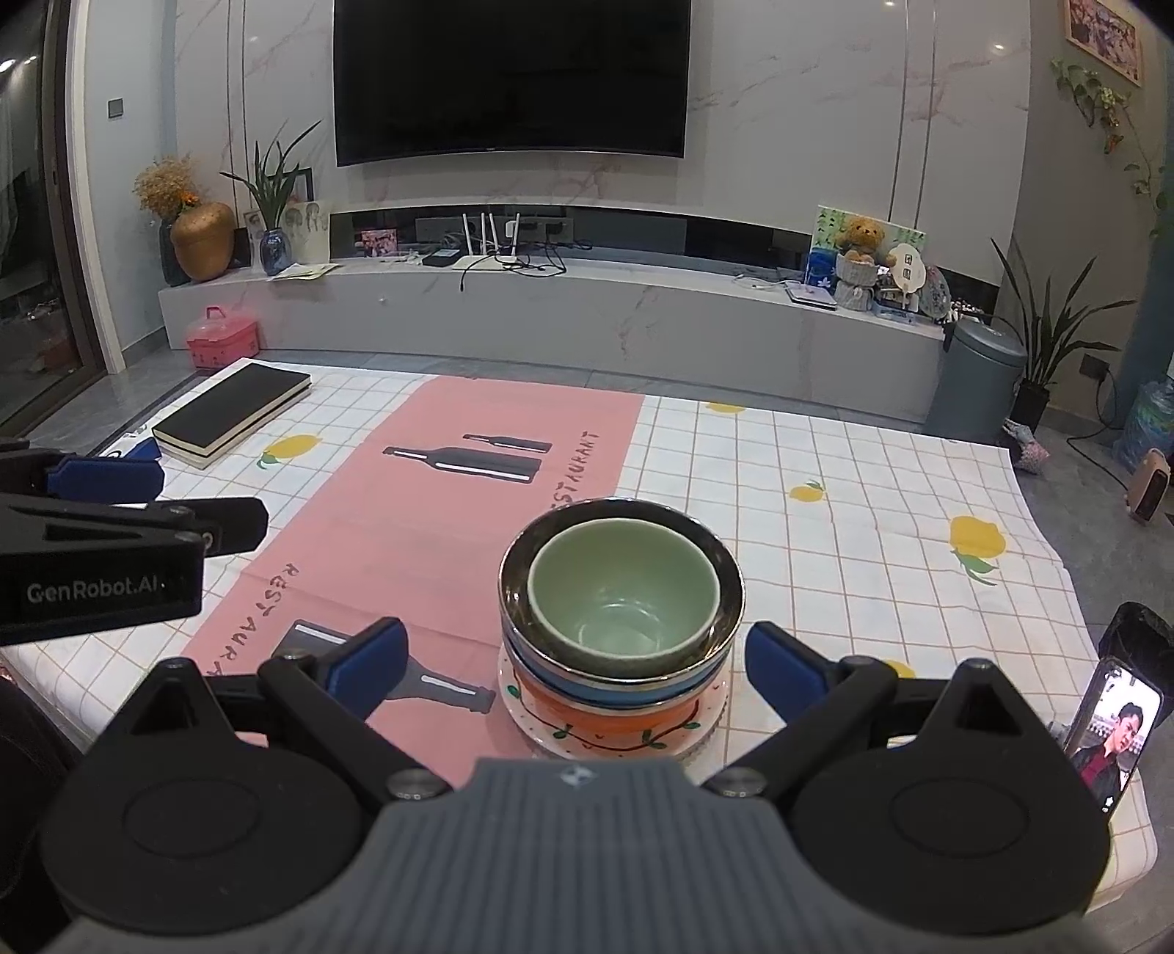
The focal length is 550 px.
Between the orange plate and the green bowl seen at (624, 595), which is nearer the lens?
=> The orange plate
Does a 50 mm opening suffice to grasp the green bowl seen at (624, 595) across its width? Answer yes or no.
=> No
Find the depth of the dark bowl seen at (727, 580).
=> About 278 mm
